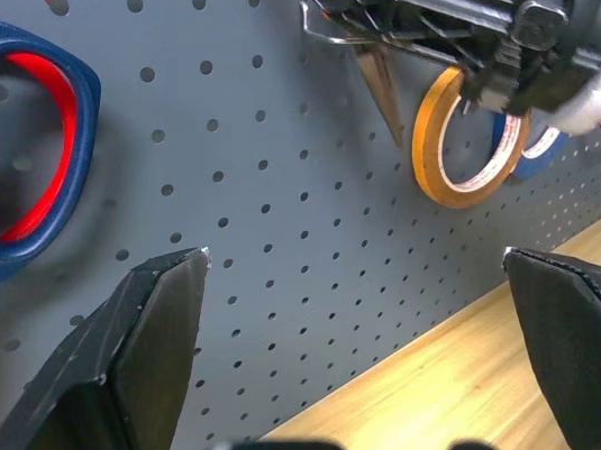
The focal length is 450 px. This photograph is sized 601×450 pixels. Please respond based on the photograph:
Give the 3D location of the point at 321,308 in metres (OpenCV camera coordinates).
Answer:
(0.014, 0.056, 0.296)

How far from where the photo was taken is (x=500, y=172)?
1.060ft

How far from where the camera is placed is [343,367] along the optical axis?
343 mm

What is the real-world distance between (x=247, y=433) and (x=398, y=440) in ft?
0.353

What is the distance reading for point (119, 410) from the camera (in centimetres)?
6.4

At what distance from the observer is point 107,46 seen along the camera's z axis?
16.2 centimetres

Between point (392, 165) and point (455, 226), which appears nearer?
point (392, 165)

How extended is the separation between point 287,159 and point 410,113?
90 millimetres

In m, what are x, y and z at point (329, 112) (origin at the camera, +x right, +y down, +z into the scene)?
(0.015, -0.059, 0.231)

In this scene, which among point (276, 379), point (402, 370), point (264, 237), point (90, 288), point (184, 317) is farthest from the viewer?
point (402, 370)

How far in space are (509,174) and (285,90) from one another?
0.769 ft

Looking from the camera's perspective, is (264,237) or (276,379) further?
(276,379)

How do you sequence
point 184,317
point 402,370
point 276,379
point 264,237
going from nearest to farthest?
1. point 184,317
2. point 264,237
3. point 276,379
4. point 402,370

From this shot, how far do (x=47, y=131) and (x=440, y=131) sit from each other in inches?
8.37

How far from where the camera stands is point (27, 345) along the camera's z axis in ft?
0.627

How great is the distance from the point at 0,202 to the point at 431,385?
320 mm

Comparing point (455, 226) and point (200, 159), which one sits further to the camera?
point (455, 226)

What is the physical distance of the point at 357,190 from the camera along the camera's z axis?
267mm

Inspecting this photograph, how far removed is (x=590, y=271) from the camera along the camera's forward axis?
79 mm

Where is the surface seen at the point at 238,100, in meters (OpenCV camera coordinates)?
(-0.028, -0.056, 0.200)

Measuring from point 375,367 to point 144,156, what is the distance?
269 mm

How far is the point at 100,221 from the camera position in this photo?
0.607 ft

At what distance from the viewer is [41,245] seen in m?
0.151
